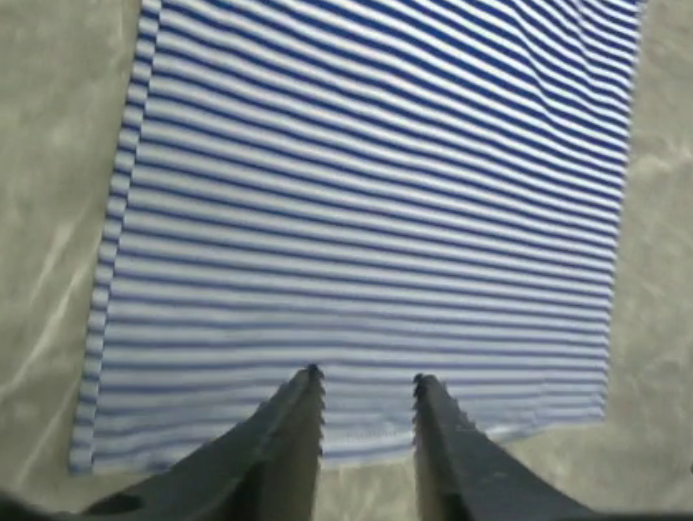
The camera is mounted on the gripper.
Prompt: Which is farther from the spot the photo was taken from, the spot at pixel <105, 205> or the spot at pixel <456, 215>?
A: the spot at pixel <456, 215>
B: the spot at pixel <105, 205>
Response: A

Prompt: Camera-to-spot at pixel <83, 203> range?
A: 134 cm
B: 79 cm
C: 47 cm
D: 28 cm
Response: D

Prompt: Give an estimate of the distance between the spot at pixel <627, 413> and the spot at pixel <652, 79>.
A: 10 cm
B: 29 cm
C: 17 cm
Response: B

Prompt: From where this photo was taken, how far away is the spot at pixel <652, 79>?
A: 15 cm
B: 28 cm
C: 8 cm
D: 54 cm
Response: D

